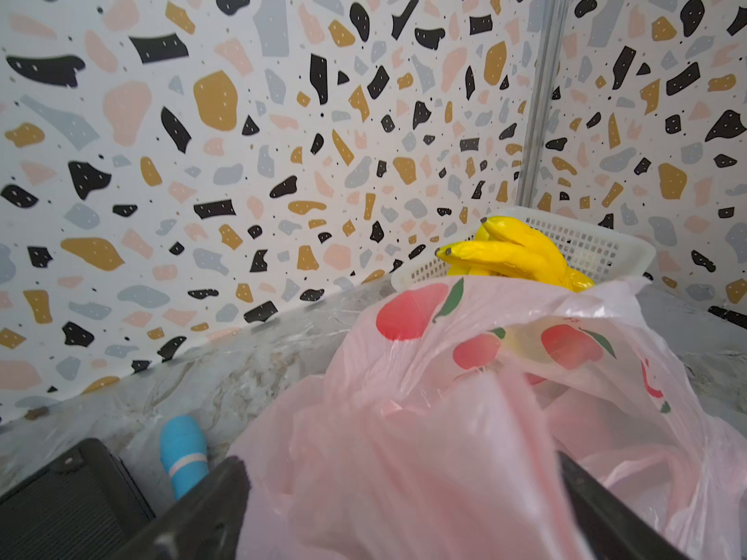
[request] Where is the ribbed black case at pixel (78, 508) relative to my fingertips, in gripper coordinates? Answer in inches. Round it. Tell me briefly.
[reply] Shift 11in to the left, 8in down and 4in forward.
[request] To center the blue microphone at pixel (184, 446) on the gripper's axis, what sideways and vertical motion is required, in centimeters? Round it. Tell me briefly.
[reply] You'd move 24cm to the left and 22cm down.
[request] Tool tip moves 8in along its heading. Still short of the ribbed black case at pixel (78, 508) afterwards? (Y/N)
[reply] N
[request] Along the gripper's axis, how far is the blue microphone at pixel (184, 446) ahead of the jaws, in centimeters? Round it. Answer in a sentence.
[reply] The along-axis distance from the fingertips to the blue microphone at pixel (184, 446) works out to 18cm.
